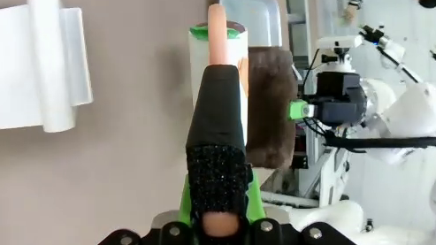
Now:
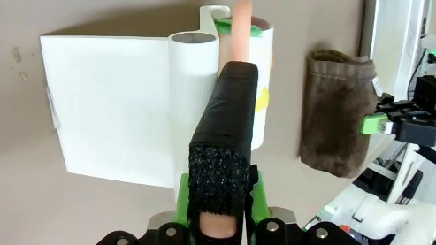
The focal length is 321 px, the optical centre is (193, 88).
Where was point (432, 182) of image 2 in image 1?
[363, 202]
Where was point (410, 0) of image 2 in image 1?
[266, 16]
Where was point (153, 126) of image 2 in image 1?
[22, 70]
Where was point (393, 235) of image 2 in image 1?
hidden
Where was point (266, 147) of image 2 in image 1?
[140, 137]
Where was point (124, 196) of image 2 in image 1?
[15, 167]
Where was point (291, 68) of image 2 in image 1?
[147, 66]
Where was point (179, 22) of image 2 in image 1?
hidden
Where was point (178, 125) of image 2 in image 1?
[36, 55]
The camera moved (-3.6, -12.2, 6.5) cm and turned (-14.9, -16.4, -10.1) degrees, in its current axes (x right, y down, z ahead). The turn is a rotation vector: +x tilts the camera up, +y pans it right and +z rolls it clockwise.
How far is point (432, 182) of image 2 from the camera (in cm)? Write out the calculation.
Same point in image 1: (363, 202)
Lens distortion: too large to triangulate
Depth by eye ≈ 292.1 cm
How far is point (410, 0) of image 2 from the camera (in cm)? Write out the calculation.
Same point in image 1: (266, 16)
Lens distortion: too large to triangulate
Depth by eye ≈ 56.5 cm
